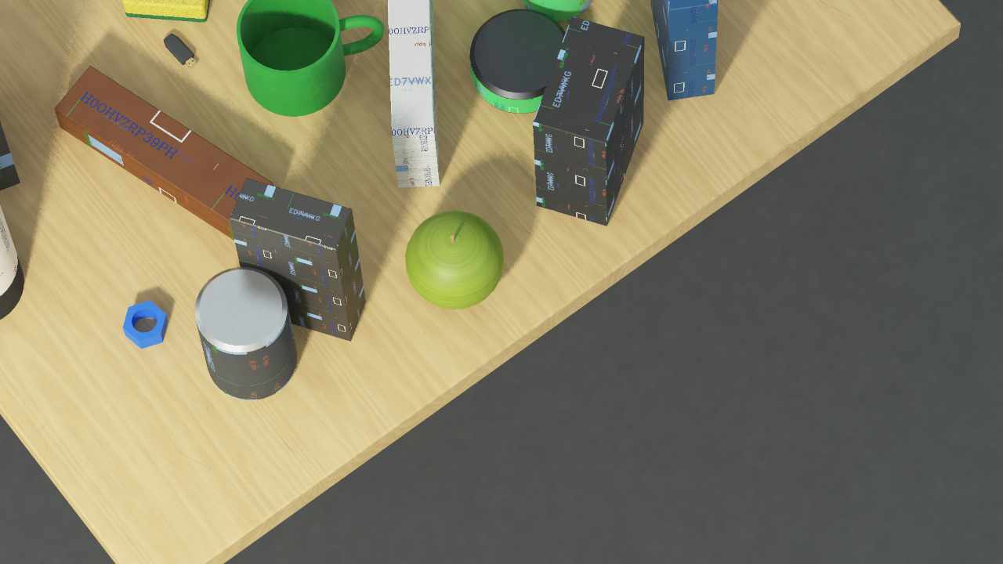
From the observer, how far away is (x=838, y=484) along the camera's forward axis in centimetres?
388.1

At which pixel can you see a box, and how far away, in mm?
[413,92], 3262 mm

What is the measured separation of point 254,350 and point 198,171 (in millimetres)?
208

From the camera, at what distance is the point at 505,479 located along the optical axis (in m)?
3.893

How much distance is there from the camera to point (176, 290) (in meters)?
3.309

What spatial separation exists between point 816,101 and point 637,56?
0.221 metres

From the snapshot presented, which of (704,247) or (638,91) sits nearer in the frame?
(638,91)

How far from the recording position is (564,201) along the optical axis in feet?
10.837

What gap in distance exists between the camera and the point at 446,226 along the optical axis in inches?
127.75

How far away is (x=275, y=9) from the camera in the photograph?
336.3 cm

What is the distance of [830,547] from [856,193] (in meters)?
0.377

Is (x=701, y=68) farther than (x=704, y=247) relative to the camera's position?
No

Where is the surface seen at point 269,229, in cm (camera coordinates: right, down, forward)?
(-18.1, -4.1, 312.5)

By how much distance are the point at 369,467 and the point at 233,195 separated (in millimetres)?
659

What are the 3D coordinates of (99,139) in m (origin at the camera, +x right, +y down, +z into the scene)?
(-0.333, -0.119, 3.328)

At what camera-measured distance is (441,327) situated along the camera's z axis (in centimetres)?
328.9

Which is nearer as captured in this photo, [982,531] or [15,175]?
[15,175]

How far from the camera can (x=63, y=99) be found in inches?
131.51
